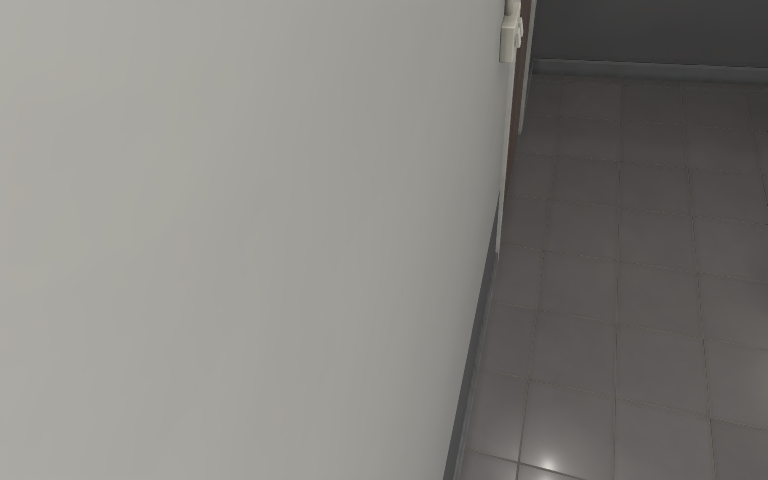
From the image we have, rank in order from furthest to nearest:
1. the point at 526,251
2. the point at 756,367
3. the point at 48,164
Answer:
1. the point at 526,251
2. the point at 756,367
3. the point at 48,164

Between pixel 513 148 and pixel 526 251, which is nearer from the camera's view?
pixel 526 251

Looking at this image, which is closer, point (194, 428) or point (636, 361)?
point (194, 428)

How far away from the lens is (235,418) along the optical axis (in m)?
0.216

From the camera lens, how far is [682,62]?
8.716 feet

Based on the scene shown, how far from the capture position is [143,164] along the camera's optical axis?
0.144 metres

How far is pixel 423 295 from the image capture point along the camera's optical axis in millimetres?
613

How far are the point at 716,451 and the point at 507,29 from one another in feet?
5.081

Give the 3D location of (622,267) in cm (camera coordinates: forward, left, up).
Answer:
(209.4, -101.1, -11.7)

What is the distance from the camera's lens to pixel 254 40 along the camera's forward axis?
0.619 feet

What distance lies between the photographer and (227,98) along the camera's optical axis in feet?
0.583

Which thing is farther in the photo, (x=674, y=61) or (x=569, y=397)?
(x=674, y=61)

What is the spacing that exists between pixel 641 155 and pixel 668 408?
1.266 metres

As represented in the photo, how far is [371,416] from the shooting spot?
17.65 inches

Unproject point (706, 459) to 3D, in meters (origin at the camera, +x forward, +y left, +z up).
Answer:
(1.631, -1.065, -0.725)

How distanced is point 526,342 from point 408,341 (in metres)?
1.519

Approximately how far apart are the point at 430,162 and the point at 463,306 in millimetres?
641

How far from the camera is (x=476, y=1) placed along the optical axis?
2.230 feet

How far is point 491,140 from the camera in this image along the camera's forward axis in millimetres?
1195

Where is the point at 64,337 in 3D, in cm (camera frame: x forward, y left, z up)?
(12.7, 8.2, -2.5)

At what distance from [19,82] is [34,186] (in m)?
0.023

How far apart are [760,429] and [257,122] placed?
6.838 feet

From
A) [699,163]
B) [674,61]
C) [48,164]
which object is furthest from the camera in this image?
[674,61]
